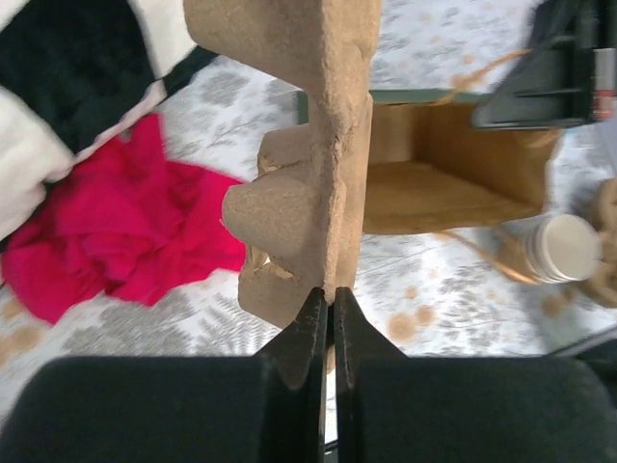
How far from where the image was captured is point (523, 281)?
2.081 feet

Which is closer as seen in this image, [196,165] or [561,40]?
[561,40]

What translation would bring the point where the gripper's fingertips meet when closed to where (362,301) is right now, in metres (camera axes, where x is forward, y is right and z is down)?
(0.436, 0.069, 0.079)

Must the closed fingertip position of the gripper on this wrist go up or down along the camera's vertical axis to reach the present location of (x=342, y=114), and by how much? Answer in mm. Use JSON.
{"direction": "up", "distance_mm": 53}

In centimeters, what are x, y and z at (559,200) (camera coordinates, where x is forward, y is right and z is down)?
(68.4, 43.5, -5.5)

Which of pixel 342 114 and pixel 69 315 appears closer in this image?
pixel 342 114

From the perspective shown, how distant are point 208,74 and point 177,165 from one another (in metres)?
0.153

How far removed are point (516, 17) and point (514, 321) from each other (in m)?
0.574

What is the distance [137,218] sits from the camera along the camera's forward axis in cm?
47.1

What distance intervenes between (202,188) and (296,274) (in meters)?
0.435

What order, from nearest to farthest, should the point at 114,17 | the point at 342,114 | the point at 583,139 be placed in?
the point at 342,114
the point at 114,17
the point at 583,139

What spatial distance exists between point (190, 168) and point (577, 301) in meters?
0.638

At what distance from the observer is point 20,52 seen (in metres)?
0.371

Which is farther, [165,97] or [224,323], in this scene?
[165,97]

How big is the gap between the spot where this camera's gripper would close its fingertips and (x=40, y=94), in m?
0.373

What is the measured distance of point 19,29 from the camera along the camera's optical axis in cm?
36.8

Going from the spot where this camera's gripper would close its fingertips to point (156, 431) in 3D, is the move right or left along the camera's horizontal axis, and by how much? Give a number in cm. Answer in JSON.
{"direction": "left", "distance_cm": 2.1}

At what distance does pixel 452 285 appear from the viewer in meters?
0.613

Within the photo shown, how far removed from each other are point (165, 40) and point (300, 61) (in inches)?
17.65

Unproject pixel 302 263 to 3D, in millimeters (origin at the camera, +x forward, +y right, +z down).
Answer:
(149, -2, 12)

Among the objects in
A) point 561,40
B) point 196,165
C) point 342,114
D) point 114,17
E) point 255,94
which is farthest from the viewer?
point 255,94

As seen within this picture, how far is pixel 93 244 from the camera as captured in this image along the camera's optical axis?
459mm

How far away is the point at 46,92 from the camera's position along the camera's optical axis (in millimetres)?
392

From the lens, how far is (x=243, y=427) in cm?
3.1

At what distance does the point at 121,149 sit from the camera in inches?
21.42

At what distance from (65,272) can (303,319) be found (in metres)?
0.468

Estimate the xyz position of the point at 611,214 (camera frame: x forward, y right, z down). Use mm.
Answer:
(615, 479, -27)
